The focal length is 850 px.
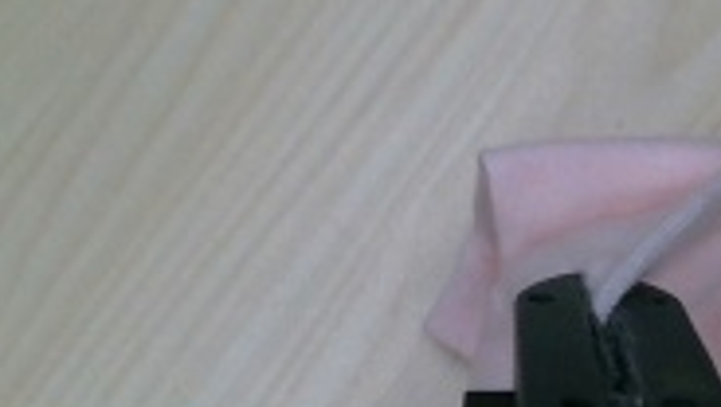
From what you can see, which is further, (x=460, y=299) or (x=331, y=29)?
(x=331, y=29)

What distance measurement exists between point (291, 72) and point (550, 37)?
2.66 inches

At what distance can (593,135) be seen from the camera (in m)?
0.199

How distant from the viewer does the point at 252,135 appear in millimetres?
230

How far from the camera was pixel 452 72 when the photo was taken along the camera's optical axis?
21.7cm

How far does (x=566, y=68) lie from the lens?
207mm

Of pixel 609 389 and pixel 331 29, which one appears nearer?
pixel 609 389

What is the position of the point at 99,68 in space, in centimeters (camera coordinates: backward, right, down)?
(-25.4, -6.9, -3.6)

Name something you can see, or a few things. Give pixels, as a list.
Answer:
- small pink sock (707, 256)

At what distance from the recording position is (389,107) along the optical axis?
0.719ft

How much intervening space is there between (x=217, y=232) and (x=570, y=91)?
94 mm

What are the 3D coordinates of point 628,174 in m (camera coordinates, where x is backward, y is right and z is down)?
(-0.171, 0.055, -0.006)

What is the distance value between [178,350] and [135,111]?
0.223 ft

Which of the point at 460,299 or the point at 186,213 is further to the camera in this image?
the point at 186,213

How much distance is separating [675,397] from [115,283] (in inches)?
6.91

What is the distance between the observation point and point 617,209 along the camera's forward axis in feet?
0.561

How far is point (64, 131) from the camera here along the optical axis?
0.819ft

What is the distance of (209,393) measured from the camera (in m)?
0.208
